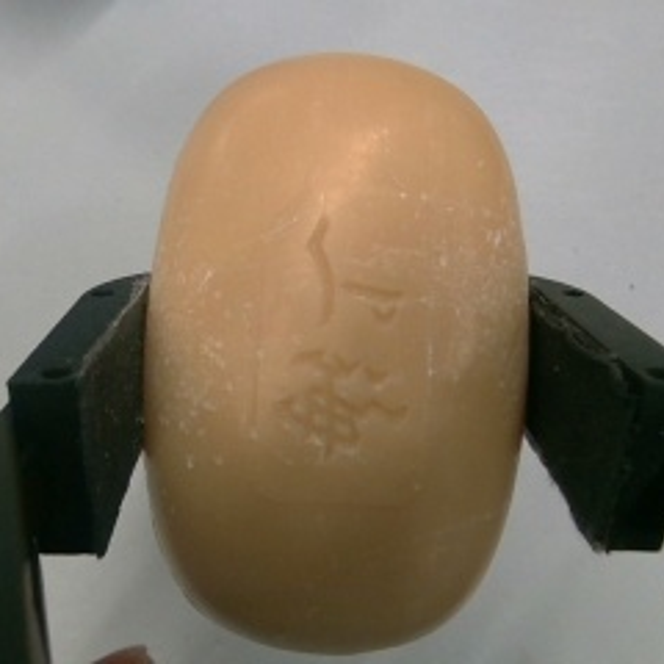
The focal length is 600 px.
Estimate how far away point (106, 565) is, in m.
0.160
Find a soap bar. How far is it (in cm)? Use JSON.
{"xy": [338, 311], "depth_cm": 7.4}
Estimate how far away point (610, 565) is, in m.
0.167
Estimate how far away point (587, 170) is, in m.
0.180
